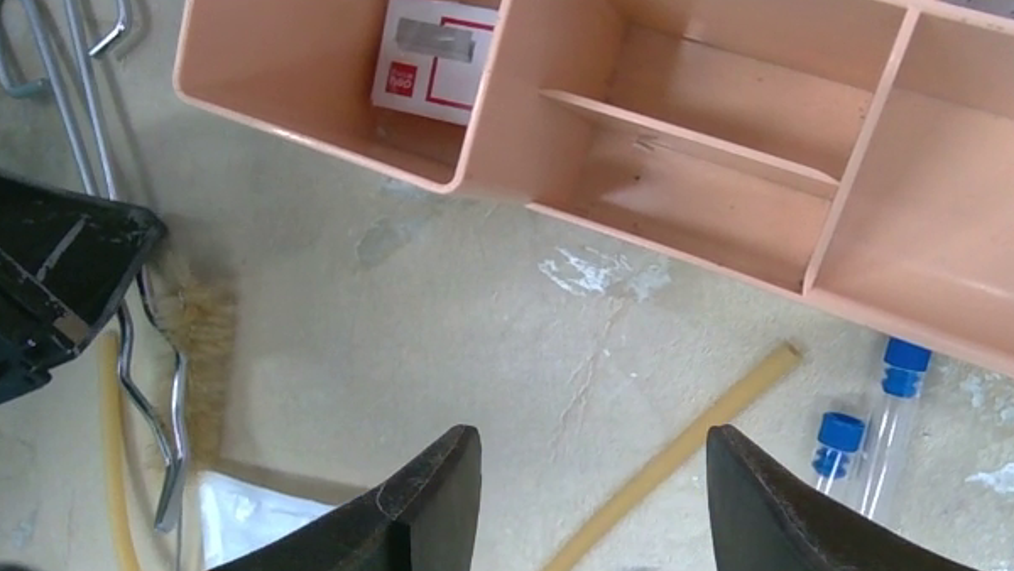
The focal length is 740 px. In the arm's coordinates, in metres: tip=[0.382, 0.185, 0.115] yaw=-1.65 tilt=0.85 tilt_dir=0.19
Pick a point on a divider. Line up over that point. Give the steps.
Divider: at (683, 141)
Going straight down, the gripper lands at: (684, 383)
Offset right in the picture ≈ 0.010 m
Offset up in the picture ≈ 0.067 m
Picture right, in the arm's axes = (cos(yaw), sin(yaw)) = (cos(-1.65), sin(-1.65)) = (-0.079, -0.997)
Picture up, in the arm's axes = (-sin(yaw), cos(yaw)) = (0.997, -0.079)
Move = offset right * picture right + offset up * picture up = 0.010 * (-0.079, -0.997) + 0.067 * (0.997, -0.079) = (0.066, -0.015) m
New position = tip + move = (0.382, 0.185) + (0.066, -0.015) = (0.448, 0.170) m
Distance to move = sqrt(0.066^2 + (-0.015)^2) = 0.068 m
Lined up before moving (within 0.02 m)? 0.068 >= 0.02, so no
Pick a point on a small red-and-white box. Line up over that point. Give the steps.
Small red-and-white box: at (435, 31)
Going straight down, the gripper lands at: (684, 383)
Offset right in the picture ≈ -0.077 m
Offset up in the picture ≈ 0.114 m
Picture right, in the arm's axes = (cos(yaw), sin(yaw)) = (cos(-1.65), sin(-1.65)) = (-0.079, -0.997)
Picture up, in the arm's axes = (-sin(yaw), cos(yaw)) = (0.997, -0.079)
Move = offset right * picture right + offset up * picture up = -0.077 * (-0.079, -0.997) + 0.114 * (0.997, -0.079) = (0.120, 0.068) m
New position = tip + move = (0.382, 0.185) + (0.120, 0.068) = (0.502, 0.253) m
Distance to move = sqrt(0.120^2 + 0.068^2) = 0.138 m
Lined up before moving (within 0.02 m)? 0.138 >= 0.02, so no
